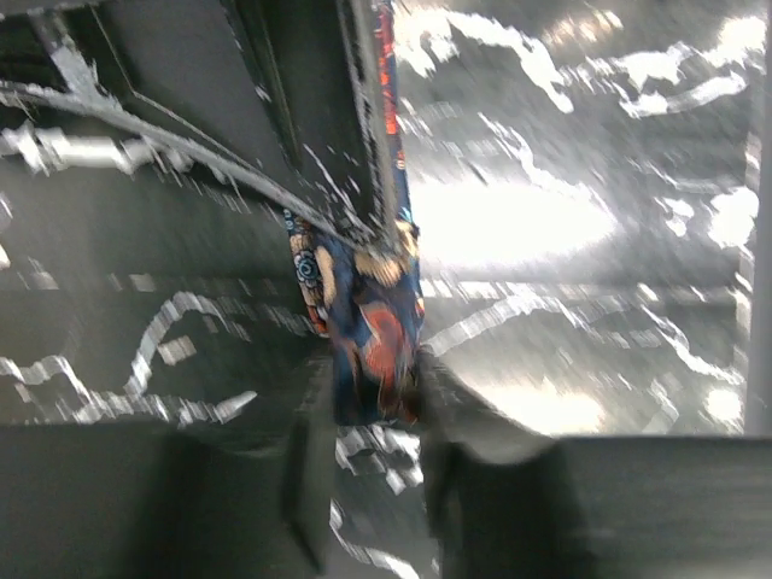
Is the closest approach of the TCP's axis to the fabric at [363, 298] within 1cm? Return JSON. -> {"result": false}
